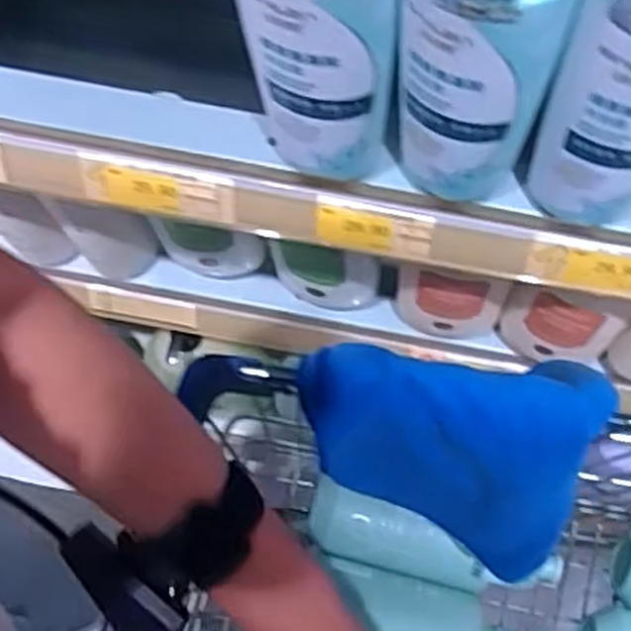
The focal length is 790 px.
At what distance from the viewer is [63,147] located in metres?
0.576

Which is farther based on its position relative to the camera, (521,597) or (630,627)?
(521,597)

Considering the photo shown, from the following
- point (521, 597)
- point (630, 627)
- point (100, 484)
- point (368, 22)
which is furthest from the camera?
point (521, 597)

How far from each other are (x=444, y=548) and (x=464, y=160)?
365mm

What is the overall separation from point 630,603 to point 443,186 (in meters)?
0.437

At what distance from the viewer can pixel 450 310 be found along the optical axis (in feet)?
2.339

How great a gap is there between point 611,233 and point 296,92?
0.730 ft

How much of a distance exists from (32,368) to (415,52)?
24.0 cm

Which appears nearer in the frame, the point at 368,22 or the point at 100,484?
the point at 100,484

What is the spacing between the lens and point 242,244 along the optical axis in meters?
0.784

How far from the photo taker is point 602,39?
369mm

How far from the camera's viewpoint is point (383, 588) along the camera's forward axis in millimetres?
672

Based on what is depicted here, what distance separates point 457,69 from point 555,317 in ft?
1.078

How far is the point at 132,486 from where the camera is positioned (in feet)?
1.125

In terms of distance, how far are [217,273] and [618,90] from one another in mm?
538

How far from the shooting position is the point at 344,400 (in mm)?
450

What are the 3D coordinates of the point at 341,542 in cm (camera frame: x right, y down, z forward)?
(2.4, 20.3, 68.3)

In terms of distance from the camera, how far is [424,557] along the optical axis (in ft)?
2.236

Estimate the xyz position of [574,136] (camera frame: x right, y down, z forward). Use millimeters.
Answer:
(143, -97, 436)

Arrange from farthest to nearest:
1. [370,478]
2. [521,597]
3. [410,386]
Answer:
[521,597] > [370,478] > [410,386]

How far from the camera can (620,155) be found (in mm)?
434

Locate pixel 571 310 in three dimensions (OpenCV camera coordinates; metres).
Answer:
(0.217, -0.003, 0.653)

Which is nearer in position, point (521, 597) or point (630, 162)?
point (630, 162)
